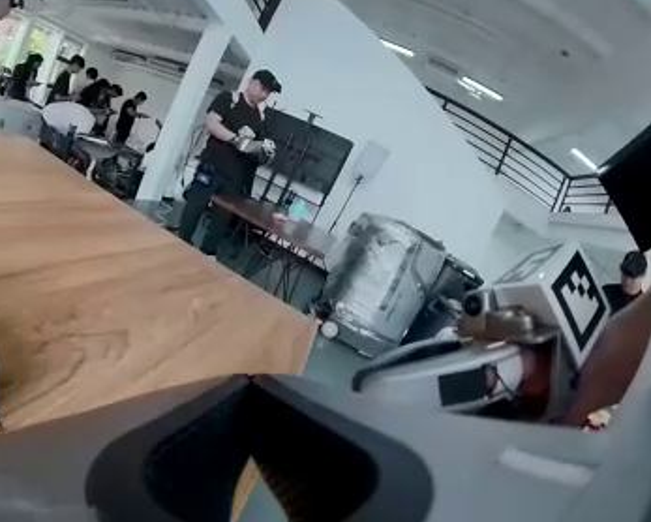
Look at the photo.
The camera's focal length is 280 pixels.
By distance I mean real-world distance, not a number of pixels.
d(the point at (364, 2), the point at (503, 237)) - 4.0 m
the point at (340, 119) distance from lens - 3.2 m
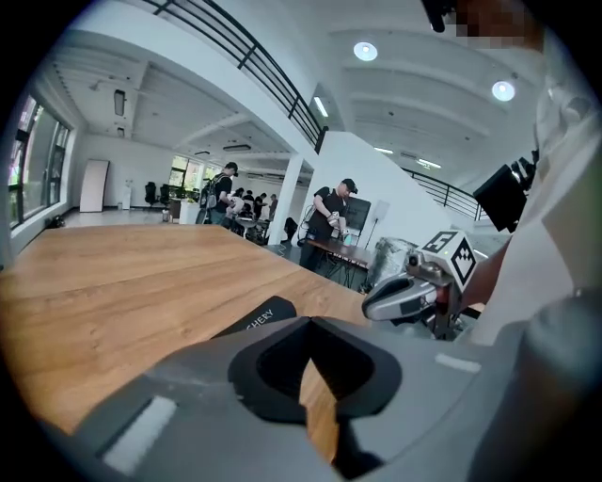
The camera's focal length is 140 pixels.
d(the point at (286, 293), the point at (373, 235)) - 3.3 m
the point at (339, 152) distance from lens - 3.3 m
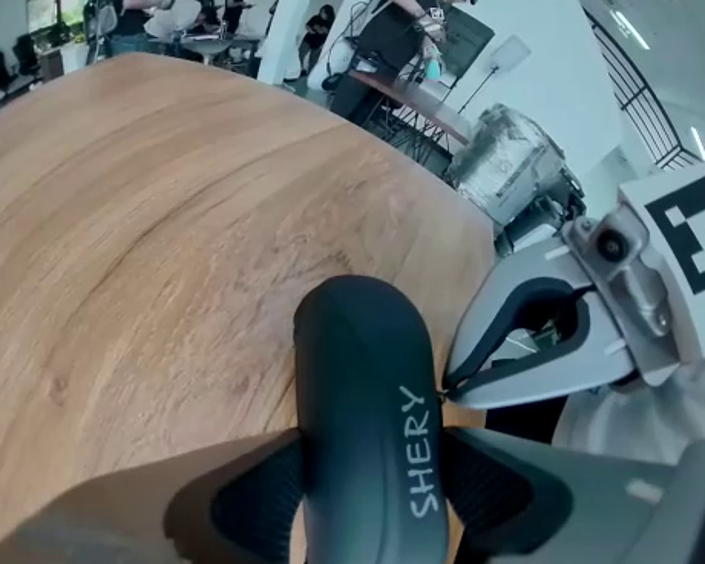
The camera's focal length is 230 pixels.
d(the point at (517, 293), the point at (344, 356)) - 0.1 m
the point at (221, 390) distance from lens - 0.1 m
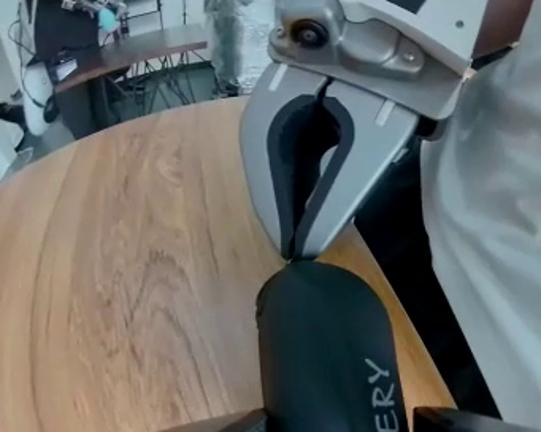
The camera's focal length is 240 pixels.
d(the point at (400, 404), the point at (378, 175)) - 0.1 m
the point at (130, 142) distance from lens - 0.3 m
